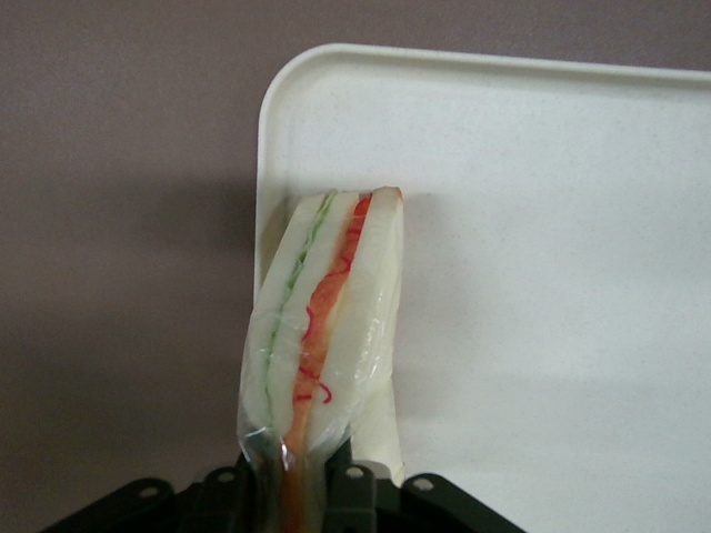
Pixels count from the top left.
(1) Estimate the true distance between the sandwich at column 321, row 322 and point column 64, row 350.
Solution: The actual distance between the sandwich at column 321, row 322 and point column 64, row 350 is close to 18.2 cm.
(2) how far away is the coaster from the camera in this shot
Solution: I can't find the coaster in this picture.
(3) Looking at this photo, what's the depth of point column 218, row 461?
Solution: From the lens, point column 218, row 461 is about 24.4 cm away.
